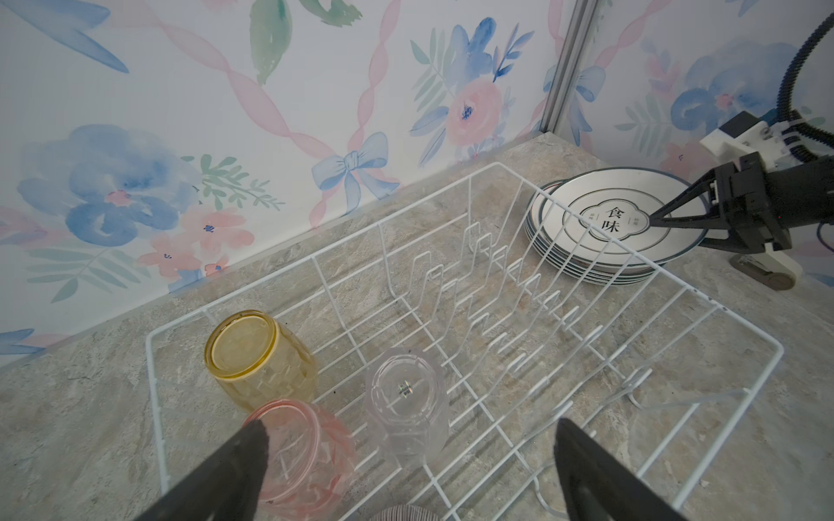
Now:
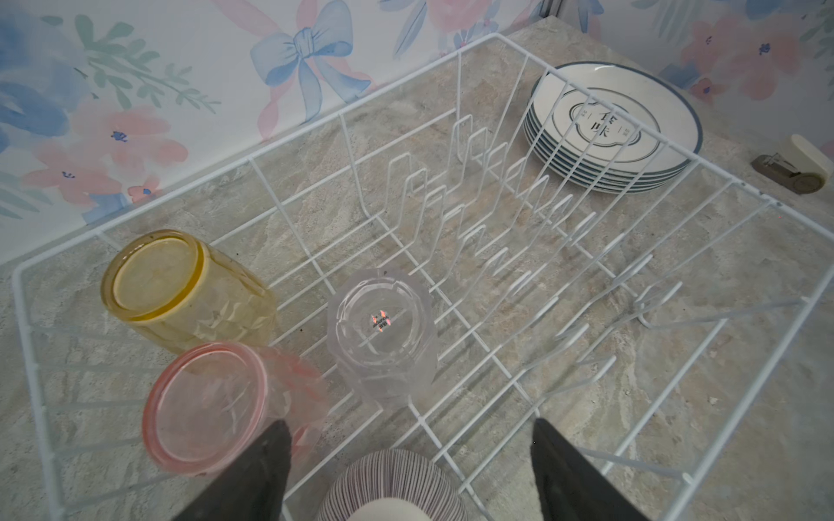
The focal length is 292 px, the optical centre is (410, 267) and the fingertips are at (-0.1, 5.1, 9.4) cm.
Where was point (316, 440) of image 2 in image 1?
[344, 493]
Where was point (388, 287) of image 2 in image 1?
[411, 362]
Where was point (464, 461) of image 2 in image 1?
out of view
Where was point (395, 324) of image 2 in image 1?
[415, 392]
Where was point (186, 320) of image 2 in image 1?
[256, 379]
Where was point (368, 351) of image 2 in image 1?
[392, 413]
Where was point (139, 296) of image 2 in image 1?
[229, 360]
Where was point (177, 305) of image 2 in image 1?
[255, 369]
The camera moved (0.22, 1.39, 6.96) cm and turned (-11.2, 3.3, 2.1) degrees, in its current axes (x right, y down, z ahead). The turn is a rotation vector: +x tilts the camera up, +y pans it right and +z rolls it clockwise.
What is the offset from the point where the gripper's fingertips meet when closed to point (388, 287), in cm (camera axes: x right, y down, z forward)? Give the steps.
Match in image 1: (411, 362)
Lens distortion: small, but non-square pixels can throw off triangulation
Depth by eye ≈ 18.8 cm
Right of the camera = (x - centre x) * depth / focal length = (388 - 410) * 18.8 / 292 = -1.4 cm
Down from the camera = (y - centre y) * depth / focal length = (287 - 267) * 18.8 / 292 = 1.3 cm
Offset = (right, down, depth) - fingertips = (-1.4, 1.3, 18.8) - (-0.1, 5.1, 9.4) = (-1.3, -3.8, 9.4) cm
If I closed now, would that point be between the fingertips? no
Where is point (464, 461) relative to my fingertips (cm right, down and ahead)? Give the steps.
Match in image 1: out of view, so can't triangulate
Depth by eye ≈ 24.1 cm
Right of the camera ≈ 4.4 cm
Down from the camera ≈ 15.0 cm
Offset = (right, down, depth) - fingertips = (4.4, 15.0, 24.1) - (-0.1, 5.1, 9.4) = (4.5, 9.9, 14.7) cm
If I closed now, would that point be between the fingertips? no
